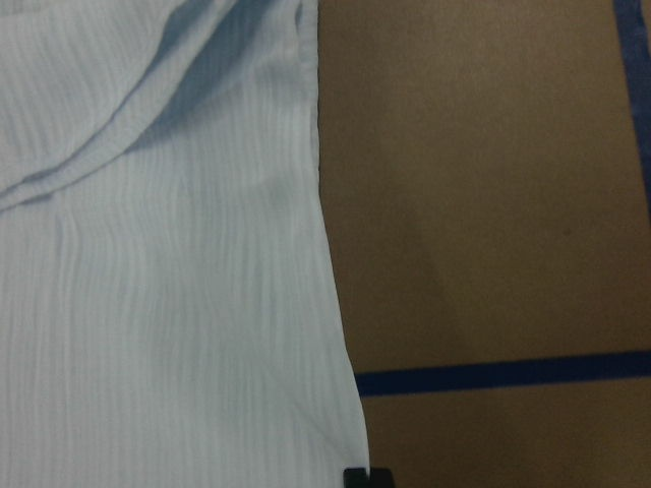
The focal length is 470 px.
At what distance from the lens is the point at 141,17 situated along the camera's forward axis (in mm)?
215

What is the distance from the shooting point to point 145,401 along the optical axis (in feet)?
0.662

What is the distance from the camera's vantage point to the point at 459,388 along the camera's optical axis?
182 mm

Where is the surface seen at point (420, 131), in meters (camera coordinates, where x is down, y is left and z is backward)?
(-0.045, -0.038, -0.191)

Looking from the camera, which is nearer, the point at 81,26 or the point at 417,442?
the point at 417,442

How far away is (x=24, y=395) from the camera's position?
8.38 inches

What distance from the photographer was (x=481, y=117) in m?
0.187

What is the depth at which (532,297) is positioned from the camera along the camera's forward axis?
0.179m

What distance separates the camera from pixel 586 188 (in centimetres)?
17.8

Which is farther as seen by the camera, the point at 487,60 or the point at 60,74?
the point at 60,74

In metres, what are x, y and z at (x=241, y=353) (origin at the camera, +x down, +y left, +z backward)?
(0.046, 0.035, -0.194)

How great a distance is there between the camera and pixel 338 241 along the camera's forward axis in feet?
0.635

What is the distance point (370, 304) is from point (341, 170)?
2.23 inches

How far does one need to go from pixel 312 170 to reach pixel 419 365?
0.293ft

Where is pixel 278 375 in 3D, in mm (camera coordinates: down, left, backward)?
(54, 20, -189)

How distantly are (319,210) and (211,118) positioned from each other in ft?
0.212

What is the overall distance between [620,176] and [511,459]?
114 mm

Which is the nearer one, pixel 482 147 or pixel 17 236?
pixel 482 147

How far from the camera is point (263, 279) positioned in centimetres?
19.5

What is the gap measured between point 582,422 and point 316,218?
0.126 metres

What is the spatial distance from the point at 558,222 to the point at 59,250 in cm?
21.5
